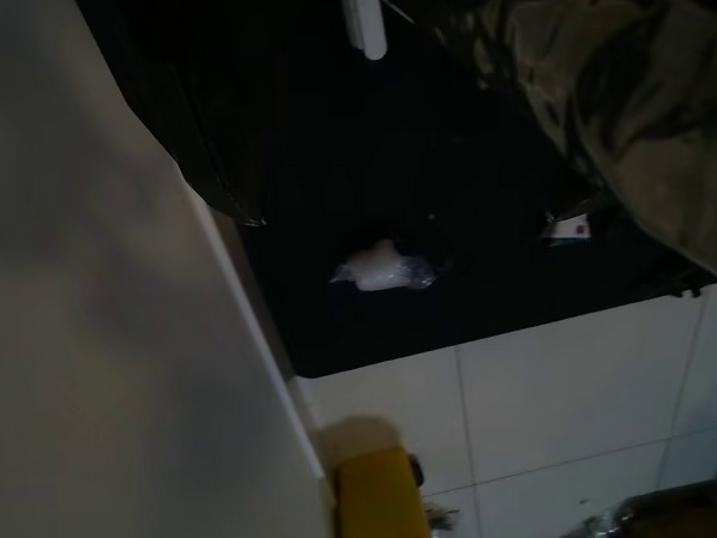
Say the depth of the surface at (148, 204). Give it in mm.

Looks like 512 millimeters.

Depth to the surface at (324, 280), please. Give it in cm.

Close to 83 centimeters.

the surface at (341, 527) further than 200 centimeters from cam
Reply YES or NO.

NO

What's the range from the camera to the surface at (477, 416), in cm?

Looks like 108 centimeters.

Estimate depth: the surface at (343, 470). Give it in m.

Close to 1.09 meters.

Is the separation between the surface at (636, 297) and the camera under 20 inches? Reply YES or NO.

NO

